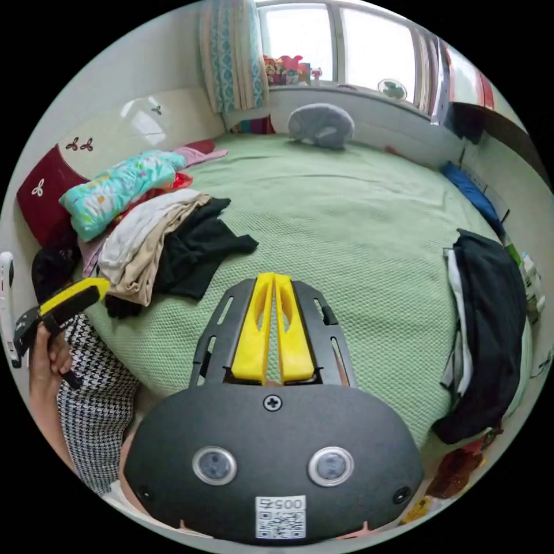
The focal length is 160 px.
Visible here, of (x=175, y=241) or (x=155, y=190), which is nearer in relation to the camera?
(x=175, y=241)

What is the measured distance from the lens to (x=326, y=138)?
718 mm

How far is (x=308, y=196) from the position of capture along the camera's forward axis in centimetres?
39.6

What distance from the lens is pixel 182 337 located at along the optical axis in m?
0.235

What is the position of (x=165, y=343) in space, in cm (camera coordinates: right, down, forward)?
(-20.1, 11.2, 23.2)

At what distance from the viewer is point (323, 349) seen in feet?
0.219

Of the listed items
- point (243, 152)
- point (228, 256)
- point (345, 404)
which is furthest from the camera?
point (243, 152)

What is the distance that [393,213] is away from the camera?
0.348 m

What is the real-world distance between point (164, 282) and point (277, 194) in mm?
358

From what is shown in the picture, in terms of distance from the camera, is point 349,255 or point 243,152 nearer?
point 349,255

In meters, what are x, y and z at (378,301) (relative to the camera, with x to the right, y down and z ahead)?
(0.163, 0.035, 0.231)

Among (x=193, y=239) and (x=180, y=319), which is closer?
(x=180, y=319)

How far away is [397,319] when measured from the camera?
211 mm

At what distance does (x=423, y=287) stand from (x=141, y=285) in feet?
1.744

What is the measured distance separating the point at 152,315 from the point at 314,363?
0.333 m

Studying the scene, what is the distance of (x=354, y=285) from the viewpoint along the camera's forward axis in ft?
0.824

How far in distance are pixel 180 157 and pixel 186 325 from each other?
0.812m

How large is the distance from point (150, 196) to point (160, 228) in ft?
1.324

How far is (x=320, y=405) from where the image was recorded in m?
0.043

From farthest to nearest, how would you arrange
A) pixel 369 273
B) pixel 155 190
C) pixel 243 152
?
pixel 243 152 → pixel 155 190 → pixel 369 273

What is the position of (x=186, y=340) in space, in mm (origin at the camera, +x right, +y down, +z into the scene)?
(-155, 100, 232)

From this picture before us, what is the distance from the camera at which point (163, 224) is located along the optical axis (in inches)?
10.55

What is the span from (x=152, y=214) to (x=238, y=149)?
0.848 metres
